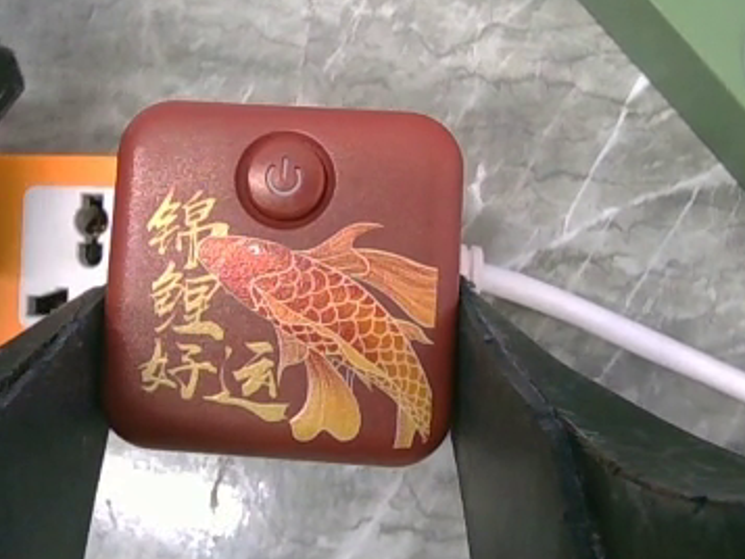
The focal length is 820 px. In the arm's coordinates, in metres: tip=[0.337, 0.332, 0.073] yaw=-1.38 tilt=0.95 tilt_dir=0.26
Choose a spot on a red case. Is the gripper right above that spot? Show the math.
Red case: pixel (284, 272)
Where the gripper would land: (278, 312)
Offset right in the image ~ 0.003 m
Offset up in the image ~ 0.007 m
Image right, in the arm's axes = (cos(yaw), sin(yaw)) = (cos(-1.38), sin(-1.38)) = (0.190, -0.982)
Image up, in the arm's axes = (-sin(yaw), cos(yaw)) = (0.982, 0.190)
Move = offset right * image right + offset up * image up = 0.003 * (0.190, -0.982) + 0.007 * (0.982, 0.190) = (0.007, -0.002) m
Target = tip + move = (0.337, 0.332) + (0.007, -0.002) = (0.344, 0.330) m
Length of the move = sqrt(0.007**2 + (-0.002)**2) = 0.007 m
Lined up (within 0.02 m)? 0.007 < 0.02, so yes
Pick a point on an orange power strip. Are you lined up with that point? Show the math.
Orange power strip: pixel (11, 255)
Where the gripper would land: (278, 312)
Offset right in the image ~ -0.069 m
Offset up in the image ~ 0.010 m
Image right, in the arm's axes = (cos(yaw), sin(yaw)) = (cos(-1.38), sin(-1.38)) = (0.190, -0.982)
Image up, in the arm's axes = (-sin(yaw), cos(yaw)) = (0.982, 0.190)
Move = offset right * image right + offset up * image up = -0.069 * (0.190, -0.982) + 0.010 * (0.982, 0.190) = (-0.003, 0.070) m
Target = tip + move = (0.337, 0.332) + (-0.003, 0.070) = (0.334, 0.402) m
Length of the move = sqrt((-0.003)**2 + 0.070**2) = 0.070 m
Lined up (within 0.02 m)? 0.070 >= 0.02, so no
